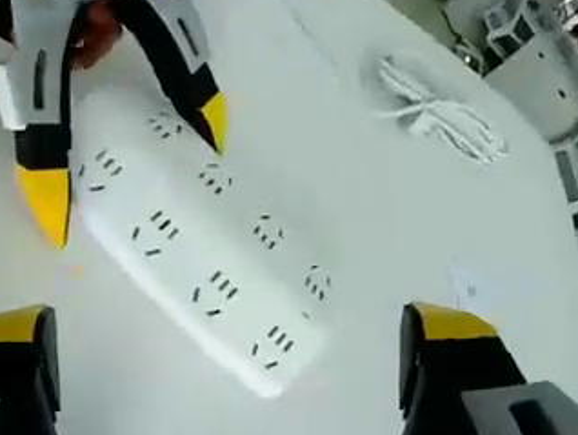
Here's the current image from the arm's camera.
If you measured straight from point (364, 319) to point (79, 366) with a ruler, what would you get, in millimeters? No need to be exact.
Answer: roughly 203 millimetres
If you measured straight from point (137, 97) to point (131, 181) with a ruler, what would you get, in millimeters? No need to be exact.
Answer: roughly 61 millimetres
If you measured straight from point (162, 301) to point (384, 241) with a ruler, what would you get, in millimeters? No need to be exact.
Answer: roughly 205 millimetres
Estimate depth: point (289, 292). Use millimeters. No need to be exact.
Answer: The camera is 221 millimetres from point (289, 292).
